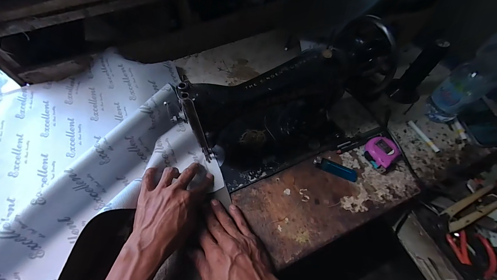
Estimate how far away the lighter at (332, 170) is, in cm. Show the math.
Edges: (314, 160), (357, 177)
Real span ≈ 9.4 cm
Span in the image = √((357 - 314)² + (177 - 160)²) = 46 px
Focal length ≈ 210 px
Depth = focal length × real span / span in the image = 210 × 9.4 / 46 = 42.9 cm
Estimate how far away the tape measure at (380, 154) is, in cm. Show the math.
Edges: (369, 140), (392, 163)
Real span ≈ 6.6 cm
Span in the image = √((392 - 369)² + (163 - 140)²) = 33 px
Depth = focal length × real span / span in the image = 210 × 6.6 / 33 = 42.0 cm
